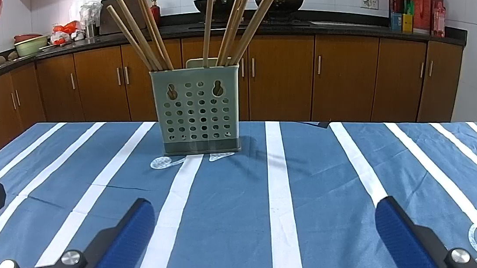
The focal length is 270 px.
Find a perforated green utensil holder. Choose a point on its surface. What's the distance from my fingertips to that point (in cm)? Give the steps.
Where the fingertips would meet: pixel (267, 200), depth ≈ 12.9 cm
Perforated green utensil holder: pixel (195, 99), depth ≈ 39.4 cm
Ahead = object depth - fingertip depth = 39.4 - 12.9 = 26.5 cm
Right of the fingertips ≈ -10.7 cm
Down from the fingertips ≈ -7.8 cm
Straight-line distance = √(ahead² + right² + down²) = √(26.5² + (-10.7)² + (-7.8)²) = 29.6 cm
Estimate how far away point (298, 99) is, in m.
1.604
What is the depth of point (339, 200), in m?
0.324
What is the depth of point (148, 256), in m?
0.235
